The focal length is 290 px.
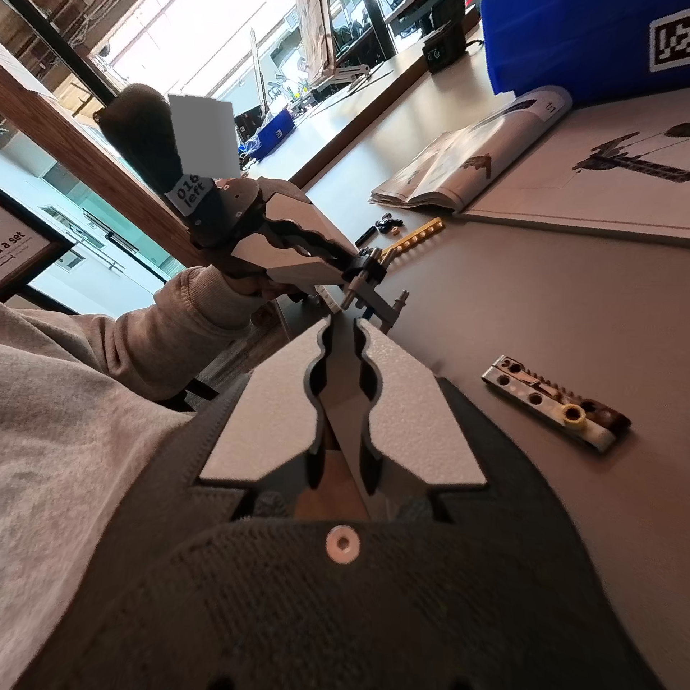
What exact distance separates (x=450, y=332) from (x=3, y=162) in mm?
6188

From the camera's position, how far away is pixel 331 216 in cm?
45.6

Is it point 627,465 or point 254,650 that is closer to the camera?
point 254,650

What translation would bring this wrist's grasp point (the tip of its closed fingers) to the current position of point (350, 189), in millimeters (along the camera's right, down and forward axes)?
(10, -247, 334)

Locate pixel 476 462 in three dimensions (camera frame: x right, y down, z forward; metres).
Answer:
(0.031, 0.027, 0.068)

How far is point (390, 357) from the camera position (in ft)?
0.339

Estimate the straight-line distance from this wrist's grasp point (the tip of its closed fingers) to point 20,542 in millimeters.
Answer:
212

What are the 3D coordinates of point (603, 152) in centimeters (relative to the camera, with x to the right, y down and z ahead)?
(17.7, -13.1, 19.8)

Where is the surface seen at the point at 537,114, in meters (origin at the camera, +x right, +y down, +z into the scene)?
(0.160, -0.192, 0.241)

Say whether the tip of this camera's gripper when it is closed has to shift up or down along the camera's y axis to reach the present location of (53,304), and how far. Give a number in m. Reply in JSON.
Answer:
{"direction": "up", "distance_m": 0.059}

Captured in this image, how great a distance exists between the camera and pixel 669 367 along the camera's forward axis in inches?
4.49

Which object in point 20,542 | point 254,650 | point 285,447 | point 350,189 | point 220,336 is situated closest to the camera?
point 254,650

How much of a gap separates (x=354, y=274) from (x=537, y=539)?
0.148 m

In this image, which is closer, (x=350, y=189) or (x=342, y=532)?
(x=342, y=532)

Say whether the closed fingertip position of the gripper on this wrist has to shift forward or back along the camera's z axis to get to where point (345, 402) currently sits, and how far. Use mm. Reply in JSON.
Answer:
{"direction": "forward", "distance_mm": 52}

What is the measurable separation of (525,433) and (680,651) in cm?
6.8

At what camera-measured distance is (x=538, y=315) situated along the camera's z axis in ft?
0.520

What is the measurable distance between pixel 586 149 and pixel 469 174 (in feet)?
0.256

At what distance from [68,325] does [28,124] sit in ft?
5.700

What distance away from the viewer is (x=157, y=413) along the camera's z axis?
0.754 ft

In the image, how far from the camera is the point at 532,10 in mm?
222

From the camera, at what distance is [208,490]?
0.205 ft

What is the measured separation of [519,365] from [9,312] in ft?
1.376

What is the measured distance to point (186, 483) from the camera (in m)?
0.063

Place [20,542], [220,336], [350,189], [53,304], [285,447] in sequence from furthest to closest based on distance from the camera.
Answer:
[53,304], [350,189], [220,336], [20,542], [285,447]

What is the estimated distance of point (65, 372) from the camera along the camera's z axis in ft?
0.846

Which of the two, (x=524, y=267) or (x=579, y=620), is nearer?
(x=579, y=620)
